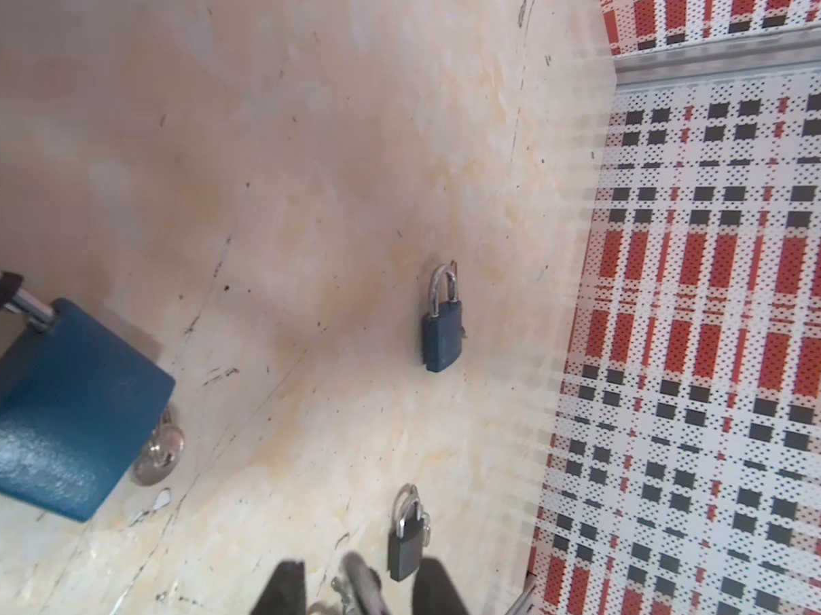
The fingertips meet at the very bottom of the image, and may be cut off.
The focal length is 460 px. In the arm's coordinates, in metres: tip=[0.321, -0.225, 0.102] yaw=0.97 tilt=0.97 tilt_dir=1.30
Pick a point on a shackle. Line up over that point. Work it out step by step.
Shackle: pixel (373, 601)
Spot straight below the gripper: (354, 592)
Offset right in the image ≈ 0.004 m
Offset up in the image ≈ -0.003 m
Image right, in the arm's axes = (cos(yaw), sin(yaw)) = (cos(0.97), sin(0.97)) = (0.565, 0.825)
Image up, in the arm's axes = (-sin(yaw), cos(yaw)) = (-0.825, 0.565)
Move = offset right · image right + offset up · image up = 0.004 · (0.565, 0.825) + (-0.003) · (-0.825, 0.565) = (0.005, 0.002) m
Target = tip + move = (0.321, -0.225) + (0.005, 0.002) = (0.326, -0.223) m
Distance to move = √(0.005² + 0.002²) = 0.005 m
Lined up before the move (within 0.02 m)? 0.005 < 0.02, so yes
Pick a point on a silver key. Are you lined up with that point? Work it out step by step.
Silver key: pixel (159, 451)
Spot straight below the gripper: (354, 592)
Offset right in the image ≈ 0.009 m (measured parallel to the ground, though from here the point appears left of the landing spot)
Offset up in the image ≈ 0.003 m
Image right, in the arm's axes = (cos(yaw), sin(yaw)) = (cos(0.97), sin(0.97)) = (0.565, 0.825)
Image up, in the arm's axes = (-sin(yaw), cos(yaw)) = (-0.825, 0.565)
Move = offset right · image right + offset up · image up = 0.009 · (0.565, 0.825) + 0.003 · (-0.825, 0.565) = (0.003, 0.009) m
Target = tip + move = (0.321, -0.225) + (0.003, 0.009) = (0.324, -0.216) m
Distance to move = √(0.003² + 0.009²) = 0.009 m
Lined up (within 0.02 m)? 0.009 < 0.02, so yes
